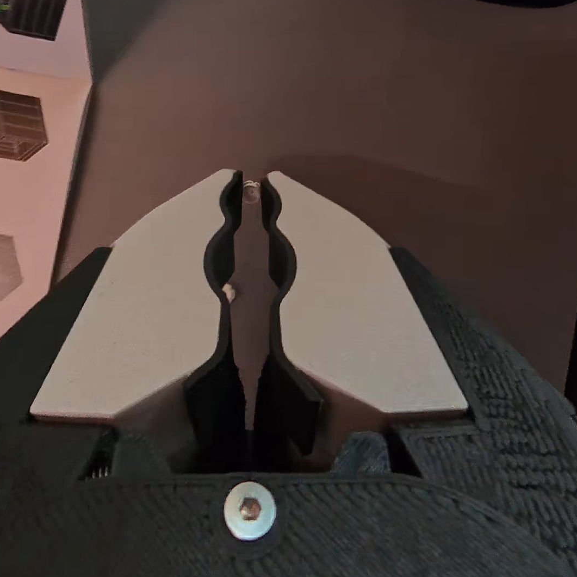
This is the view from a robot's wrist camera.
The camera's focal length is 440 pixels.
<question>Let me know the depth of the point at (374,332).</question>
<answer>7.9 centimetres.</answer>
<question>Could you work out the distance between the smooth grey table located at (382,82) and the point at (486,302)?</question>
<answer>9.6 centimetres.</answer>
<question>What's the camera-distance offset of the point at (266,18) beyond the point at (59,315)?</question>
<answer>7.8 centimetres.</answer>
<question>From the camera's viewpoint, is the point at (486,302) closer in than the point at (87,147)?</question>
<answer>No.</answer>
